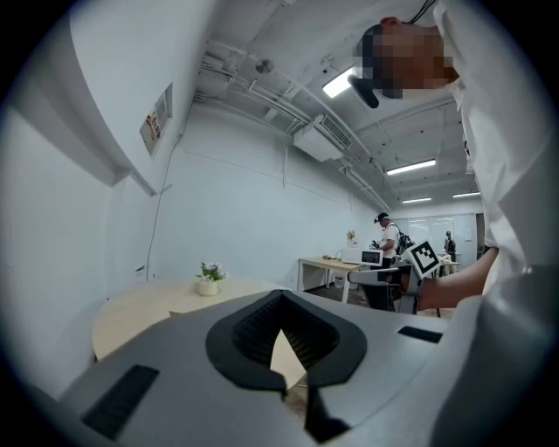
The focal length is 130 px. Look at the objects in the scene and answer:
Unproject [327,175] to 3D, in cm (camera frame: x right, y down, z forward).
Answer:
(120.1, -123.0, 310.8)

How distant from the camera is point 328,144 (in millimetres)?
2179

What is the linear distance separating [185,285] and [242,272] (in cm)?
117.9

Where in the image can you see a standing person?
(388, 239)

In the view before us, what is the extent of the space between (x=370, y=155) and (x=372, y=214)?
3.366 m

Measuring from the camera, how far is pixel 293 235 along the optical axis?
239.8cm

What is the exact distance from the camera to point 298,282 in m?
2.410

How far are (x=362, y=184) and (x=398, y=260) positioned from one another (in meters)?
4.052

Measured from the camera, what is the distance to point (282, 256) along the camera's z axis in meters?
2.237

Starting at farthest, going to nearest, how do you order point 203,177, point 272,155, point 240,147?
1. point 272,155
2. point 240,147
3. point 203,177

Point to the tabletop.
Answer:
(140, 306)

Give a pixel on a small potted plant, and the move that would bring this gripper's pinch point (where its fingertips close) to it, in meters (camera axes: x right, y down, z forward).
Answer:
(209, 279), offset (-0.372, 0.239, 0.492)

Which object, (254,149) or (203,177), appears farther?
(254,149)

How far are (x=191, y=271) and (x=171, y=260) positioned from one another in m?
0.288

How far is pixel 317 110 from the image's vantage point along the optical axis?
1.988m

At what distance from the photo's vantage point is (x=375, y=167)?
3627 millimetres

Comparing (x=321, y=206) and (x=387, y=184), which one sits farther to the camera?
(x=387, y=184)

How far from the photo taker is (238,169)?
187.1 centimetres

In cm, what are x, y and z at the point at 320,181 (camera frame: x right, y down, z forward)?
(97.7, -100.4, 294.9)

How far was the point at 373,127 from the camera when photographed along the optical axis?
2002 mm
